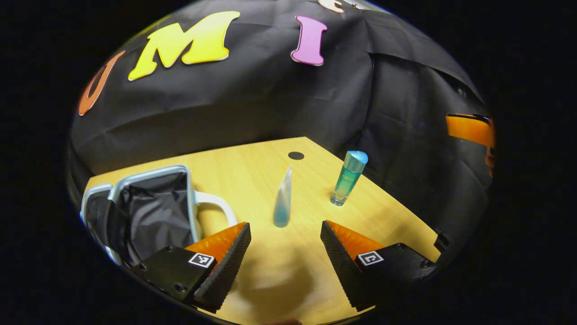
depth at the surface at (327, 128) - 24 in
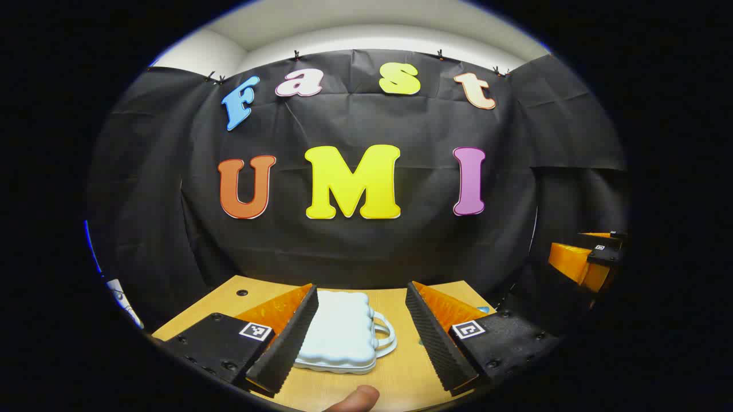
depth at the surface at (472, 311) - 3 in
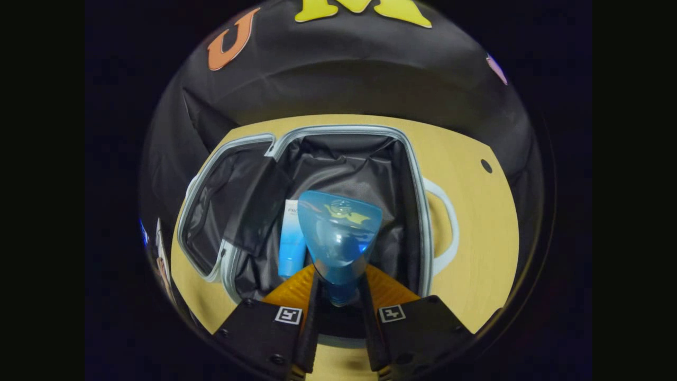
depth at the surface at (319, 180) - 12 in
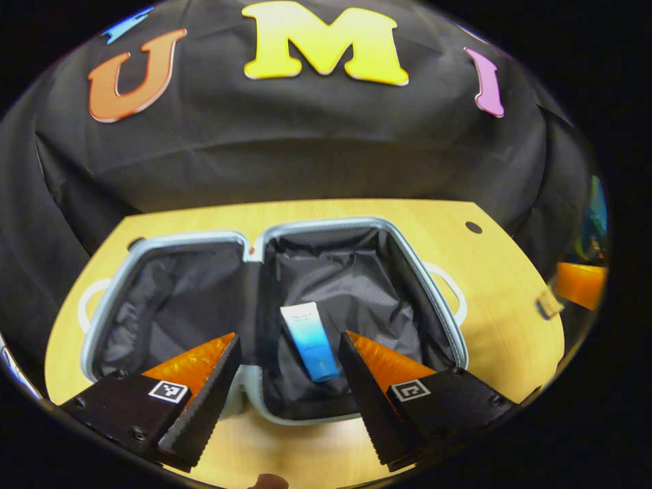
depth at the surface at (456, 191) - 21 in
